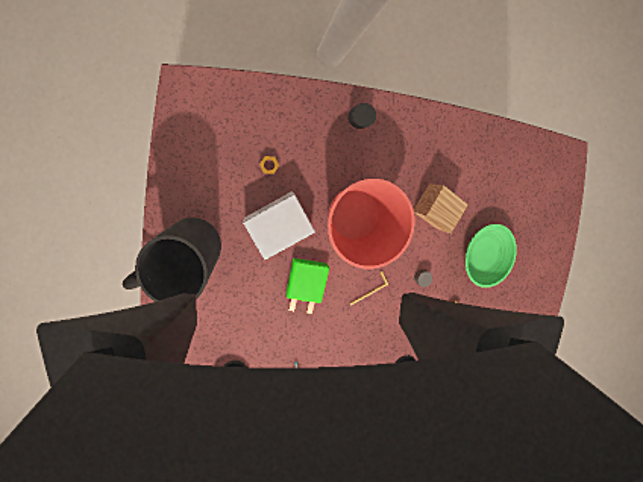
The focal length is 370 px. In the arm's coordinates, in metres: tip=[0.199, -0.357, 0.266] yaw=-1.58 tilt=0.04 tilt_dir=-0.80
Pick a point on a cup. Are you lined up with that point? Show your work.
Cup: pixel (370, 223)
Going straight down, the gripper lands at: (275, 212)
Gap right in the picture ≈ 0.114 m
Gap up in the picture ≈ -0.017 m
Picture right, in the arm's axes = (cos(yaw), sin(yaw)) = (cos(-1.58), sin(-1.58)) = (-0.009, -1.000)
Picture up, in the arm's axes = (-sin(yaw), cos(yaw)) = (1.000, -0.009)
Move = gap right · picture right + gap up · picture up = 0.114 · (-0.009, -1.000) + (-0.017) · (1.000, -0.009) = (-0.018, -0.114) m
Target = tip + move = (0.199, -0.357) + (-0.018, -0.114) = (0.181, -0.471) m
Length of the move = √((-0.018)² + (-0.114)²) = 0.115 m
Lined up (within 0.02 m)? 0.115 ≥ 0.02, so no
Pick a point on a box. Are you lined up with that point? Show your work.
Box: pixel (278, 225)
Going straight down, the gripper lands at: (275, 212)
Gap right in the picture ≈ 0.003 m
Gap up in the picture ≈ -0.013 m
Picture right, in the arm's axes = (cos(yaw), sin(yaw)) = (cos(-1.58), sin(-1.58)) = (-0.009, -1.000)
Picture up, in the arm's axes = (-sin(yaw), cos(yaw)) = (1.000, -0.009)
Move = gap right · picture right + gap up · picture up = 0.003 · (-0.009, -1.000) + (-0.013) · (1.000, -0.009) = (-0.013, -0.003) m
Target = tip + move = (0.199, -0.357) + (-0.013, -0.003) = (0.186, -0.360) m
Length of the move = √((-0.013)² + (-0.003)²) = 0.013 m
Lined up (within 0.02 m)? 0.013 < 0.02, so yes
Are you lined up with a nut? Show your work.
Nut: pixel (273, 159)
Going straight down, the gripper lands at: (275, 212)
Gap right in the picture ≈ -0.003 m
Gap up in the picture ≈ 0.056 m
Picture right, in the arm's axes = (cos(yaw), sin(yaw)) = (cos(-1.58), sin(-1.58)) = (-0.009, -1.000)
Picture up, in the arm's axes = (-sin(yaw), cos(yaw)) = (1.000, -0.009)
Move = gap right · picture right + gap up · picture up = -0.003 · (-0.009, -1.000) + 0.056 · (1.000, -0.009) = (0.056, 0.002) m
Target = tip + move = (0.199, -0.357) + (0.056, 0.002) = (0.255, -0.355) m
Length of the move = √(0.056² + 0.002²) = 0.056 m
Lined up (within 0.02 m)? 0.056 ≥ 0.02, so no
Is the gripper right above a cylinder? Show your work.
Cylinder: pixel (361, 115)
Going straight down, the gripper lands at: (275, 212)
Gap right in the picture ≈ 0.095 m
Gap up in the picture ≈ 0.107 m
Picture right, in the arm's axes = (cos(yaw), sin(yaw)) = (cos(-1.58), sin(-1.58)) = (-0.009, -1.000)
Picture up, in the arm's axes = (-sin(yaw), cos(yaw)) = (1.000, -0.009)
Move = gap right · picture right + gap up · picture up = 0.095 · (-0.009, -1.000) + 0.107 · (1.000, -0.009) = (0.106, -0.096) m
Target = tip + move = (0.199, -0.357) + (0.106, -0.096) = (0.305, -0.453) m
Length of the move = √(0.106² + (-0.096)²) = 0.143 m
Lined up (within 0.02 m)? 0.143 ≥ 0.02, so no
